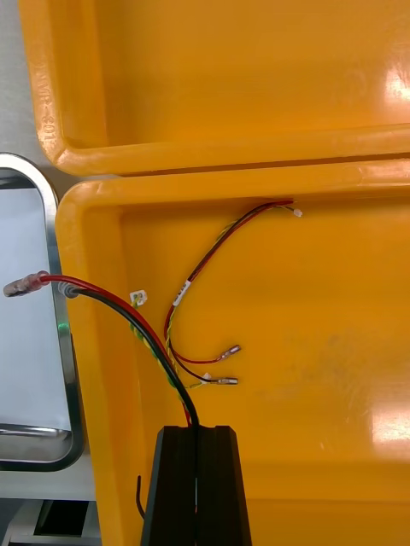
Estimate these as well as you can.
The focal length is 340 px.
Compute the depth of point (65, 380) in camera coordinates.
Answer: 26.6 cm
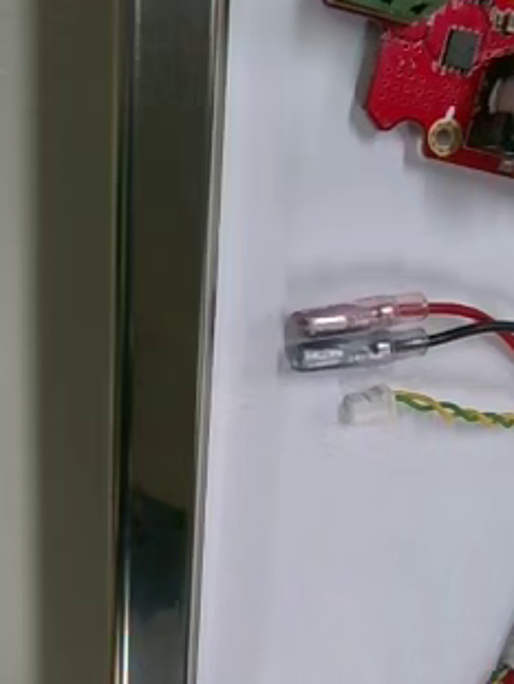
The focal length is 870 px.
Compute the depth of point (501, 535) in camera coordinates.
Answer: 18.5 cm
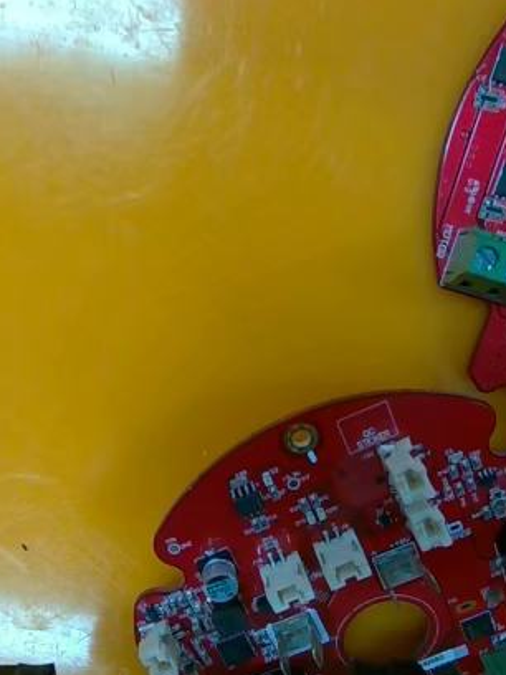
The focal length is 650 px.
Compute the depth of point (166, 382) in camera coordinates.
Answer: 12.4 cm
